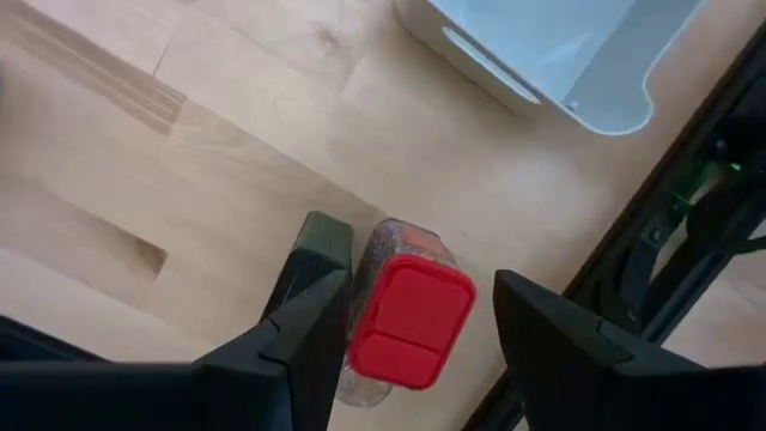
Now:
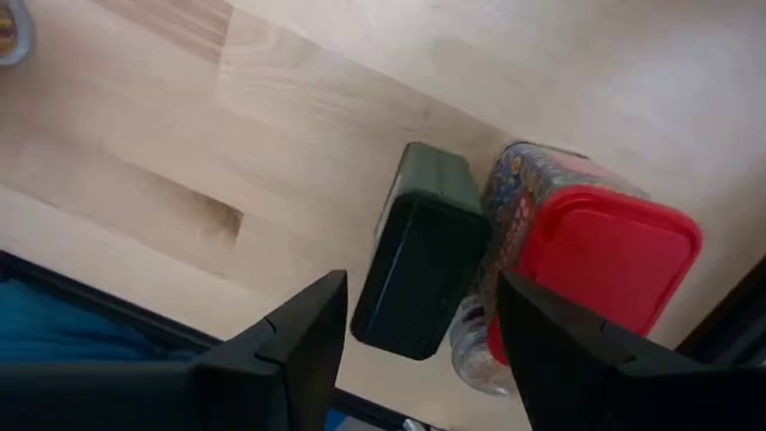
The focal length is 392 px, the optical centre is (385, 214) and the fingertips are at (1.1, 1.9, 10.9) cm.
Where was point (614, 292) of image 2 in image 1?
[426, 325]
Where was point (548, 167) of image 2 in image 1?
[398, 239]
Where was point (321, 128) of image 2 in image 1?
[244, 193]
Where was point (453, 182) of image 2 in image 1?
[334, 244]
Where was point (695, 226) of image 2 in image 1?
[473, 285]
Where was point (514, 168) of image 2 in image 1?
[382, 237]
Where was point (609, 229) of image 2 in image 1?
[422, 283]
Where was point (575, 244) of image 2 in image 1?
[402, 291]
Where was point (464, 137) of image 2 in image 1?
[353, 211]
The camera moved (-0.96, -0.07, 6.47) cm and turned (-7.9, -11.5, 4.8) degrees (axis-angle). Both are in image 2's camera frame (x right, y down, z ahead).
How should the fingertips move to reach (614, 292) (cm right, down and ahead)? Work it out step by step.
Match in image 1: (426, 325)
Lens distortion: small
Corrected for the turn = (426, 325) rotated by (7.9, 11.5, -4.8) degrees = (513, 265)
Shift in x = 513 - 614 = -101 px
Pixels from centre = 513 - 385 = 128 px
Depth = (focal length × move right - pixels from centre × move ahead) / shift = (392 × (-0.96) - 128 × 6.47) / (-101) = (-376.32 - 828.16) / (-101) = -1204.48 / (-101) = 11.9 cm
Right of the camera = (x - centre x) × depth / focal length = (614 - 385) × 11.9 / 392 = 7.0 cm
Down from the camera = (y - centre y) × depth / focal length = (292 - 214) × 11.9 / 392 = 2.4 cm
From the fingertips = (right, down, depth) - fingertips = (7.0, 2.4, 11.9) - (1.1, 1.9, 10.9) = (5.9, 0.5, 1.0) cm
Would the fingertips close on that exact spot? no
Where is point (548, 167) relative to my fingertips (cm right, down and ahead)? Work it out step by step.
Match in image 1: (398, 239)
Lens distortion: small
Corrected for the turn = (398, 239) rotated by (7.9, 11.5, -4.8) degrees = (478, 180)
Shift in x = 478 - 548 = -70 px
Pixels from centre = 478 - 385 = 93 px
Depth = (focal length × move right - pixels from centre × move ahead) / shift = (392 × (-0.96) - 93 × 6.47) / (-70) = (-376.32 - 601.71) / (-70) = -978.03 / (-70) = 14.0 cm
Right of the camera = (x - centre x) × depth / focal length = (548 - 385) × 14.0 / 392 = 5.8 cm
Down from the camera = (y - centre y) × depth / focal length = (167 - 214) × 14.0 / 392 = -1.7 cm
From the fingertips = (right, down, depth) - fingertips = (5.8, -1.7, 14.0) - (1.1, 1.9, 10.9) = (4.7, -3.6, 3.1) cm
Would the fingertips close on that exact spot? no
